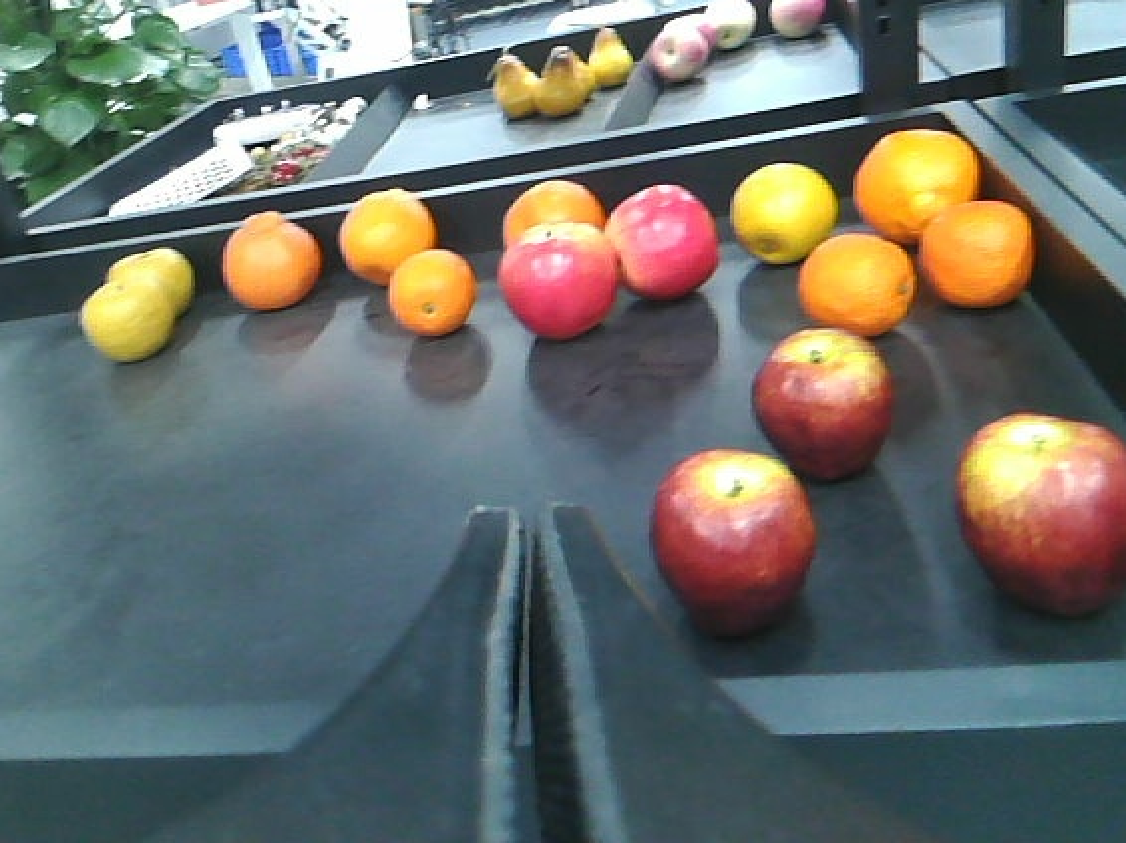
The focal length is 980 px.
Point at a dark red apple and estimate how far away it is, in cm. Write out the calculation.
Location: (1053, 504)
Opposite edges: (1036, 610), (1063, 419)
Span in the image = sqrt((1063 - 1036)^2 + (610 - 419)^2) = 193 px
True span ≈ 8.3 cm
Distance from the camera = focal length * true span / span in the image = 980 * 8.3 / 193 = 42.1 cm
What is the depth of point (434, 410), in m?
0.68
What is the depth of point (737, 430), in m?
0.62
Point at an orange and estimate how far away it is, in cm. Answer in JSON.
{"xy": [854, 277], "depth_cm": 66.4}
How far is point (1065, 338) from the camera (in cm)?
63.7
